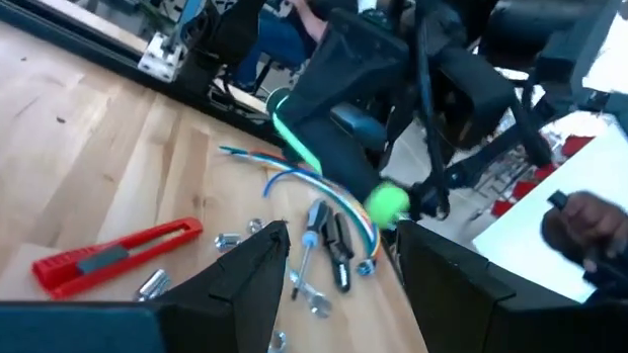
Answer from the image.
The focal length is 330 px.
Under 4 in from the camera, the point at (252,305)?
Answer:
yes
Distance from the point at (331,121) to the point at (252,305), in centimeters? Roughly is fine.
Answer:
14 cm
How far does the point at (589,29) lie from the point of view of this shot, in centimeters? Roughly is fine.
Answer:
20 cm
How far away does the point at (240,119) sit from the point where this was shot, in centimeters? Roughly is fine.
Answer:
58 cm
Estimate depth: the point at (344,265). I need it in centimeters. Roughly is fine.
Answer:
44 cm
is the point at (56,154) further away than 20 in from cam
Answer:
no
